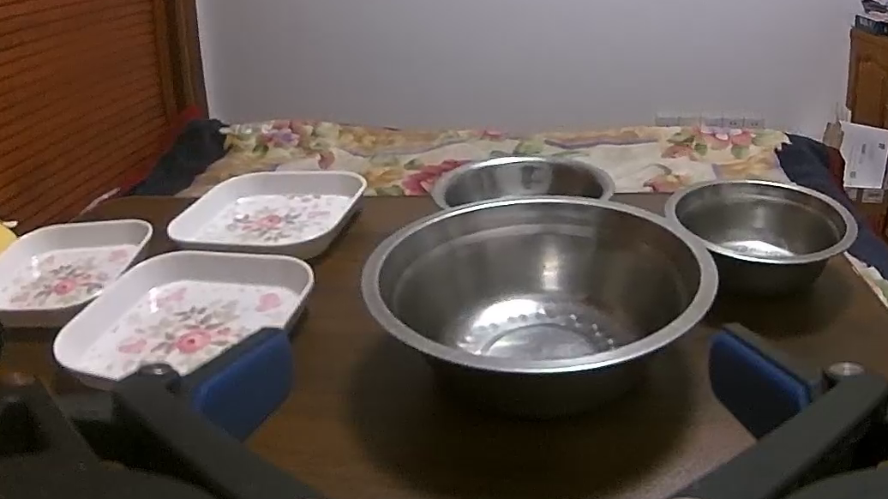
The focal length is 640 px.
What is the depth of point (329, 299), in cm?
38.9
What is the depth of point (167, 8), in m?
1.308
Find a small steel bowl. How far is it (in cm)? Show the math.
Position in the image: (493, 179)
Opposite edges: (433, 185), (608, 174)
Apparent span = √((608 - 433)² + (185 - 174)²) = 175 px
Physical span ≈ 13.4 cm
Depth = focal length · physical span / apparent span = 640 · 13.4 / 175 = 49.0 cm
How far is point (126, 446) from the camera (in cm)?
7.6
